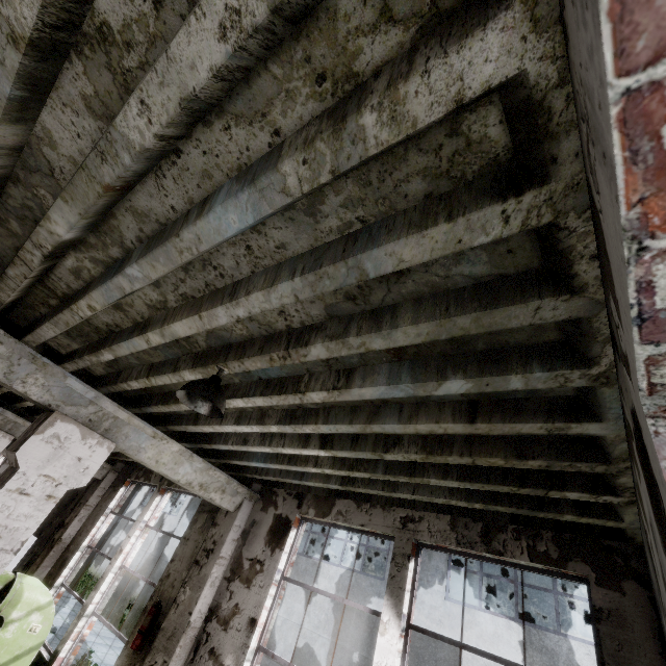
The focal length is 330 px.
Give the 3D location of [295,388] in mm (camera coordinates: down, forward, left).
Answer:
(496, 2969, 339)

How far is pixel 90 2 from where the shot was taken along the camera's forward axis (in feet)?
4.37

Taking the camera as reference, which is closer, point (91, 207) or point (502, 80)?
point (502, 80)

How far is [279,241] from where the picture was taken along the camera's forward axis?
1.95 m

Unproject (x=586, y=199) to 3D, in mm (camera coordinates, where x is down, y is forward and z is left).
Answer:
(-465, 1159, -882)

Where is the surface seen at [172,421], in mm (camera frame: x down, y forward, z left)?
(1343, 5027, 2427)

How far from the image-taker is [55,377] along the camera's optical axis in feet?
13.1

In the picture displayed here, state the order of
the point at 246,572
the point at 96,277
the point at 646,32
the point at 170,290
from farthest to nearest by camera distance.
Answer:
the point at 246,572
the point at 96,277
the point at 170,290
the point at 646,32

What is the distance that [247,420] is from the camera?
397 cm

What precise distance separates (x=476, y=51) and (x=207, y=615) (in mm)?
6716

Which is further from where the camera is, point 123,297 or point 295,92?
point 123,297

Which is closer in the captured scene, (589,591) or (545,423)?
(545,423)

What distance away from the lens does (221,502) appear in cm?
550

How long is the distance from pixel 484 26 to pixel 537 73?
0.20 metres

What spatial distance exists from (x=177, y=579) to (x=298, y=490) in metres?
2.59

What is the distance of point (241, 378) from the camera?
135 inches

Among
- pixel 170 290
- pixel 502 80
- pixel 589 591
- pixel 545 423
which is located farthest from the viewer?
pixel 589 591

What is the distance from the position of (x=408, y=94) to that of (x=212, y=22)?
27.7 inches

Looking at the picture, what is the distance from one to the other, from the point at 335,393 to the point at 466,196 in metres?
1.79

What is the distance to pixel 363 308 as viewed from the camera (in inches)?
83.9

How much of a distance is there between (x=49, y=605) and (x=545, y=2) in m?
9.40

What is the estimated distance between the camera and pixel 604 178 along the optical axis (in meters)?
0.73

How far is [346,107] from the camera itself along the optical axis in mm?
1250
